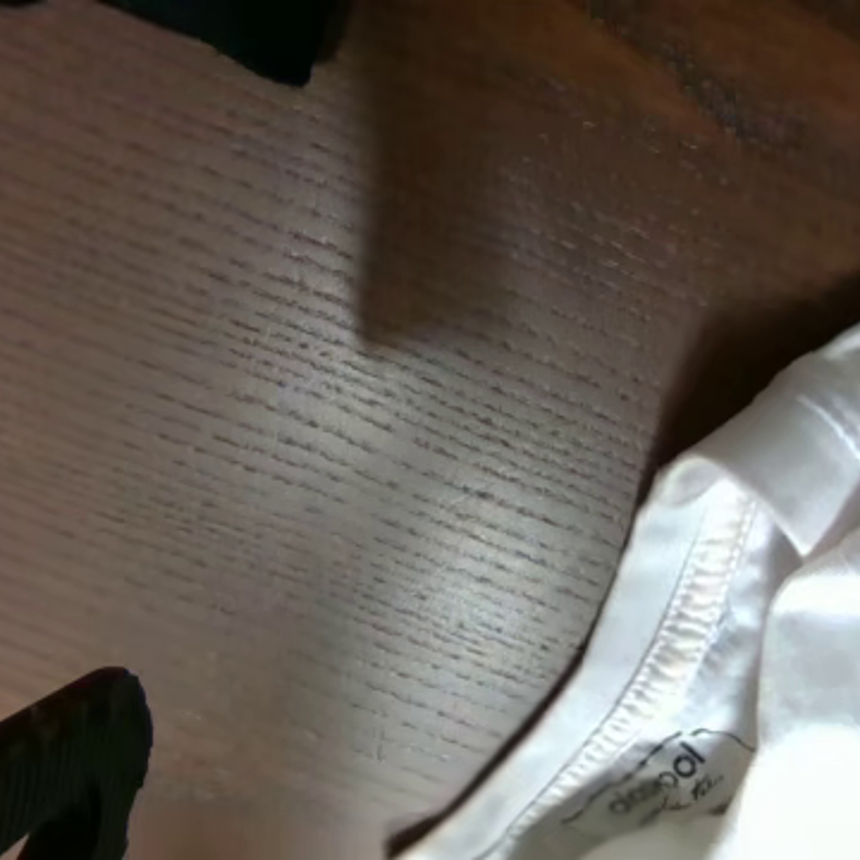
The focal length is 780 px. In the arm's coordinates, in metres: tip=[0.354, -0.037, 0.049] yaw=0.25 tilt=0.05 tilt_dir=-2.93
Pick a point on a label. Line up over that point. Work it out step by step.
Label: pixel (662, 777)
Where the gripper would land: (523, 470)
Error right in the image ≈ 0.034 m
Error up in the image ≈ -0.078 m
Image right, in the arm's axes = (cos(yaw), sin(yaw)) = (cos(0.25), sin(0.25)) = (0.969, 0.247)
Image up, in the arm's axes = (-sin(yaw), cos(yaw)) = (-0.247, 0.969)
Move = error right × image right + error up × image up = 0.034 × (0.969, 0.247) + (-0.078) × (-0.247, 0.969) = (0.052, -0.067) m
Goal = tip + move = (0.354, -0.037) + (0.052, -0.067) = (0.406, -0.104) m
Distance to move = √(0.052² + (-0.067)²) = 0.085 m
Lined up already (within 0.02 m)? 0.085 ≥ 0.02, so no
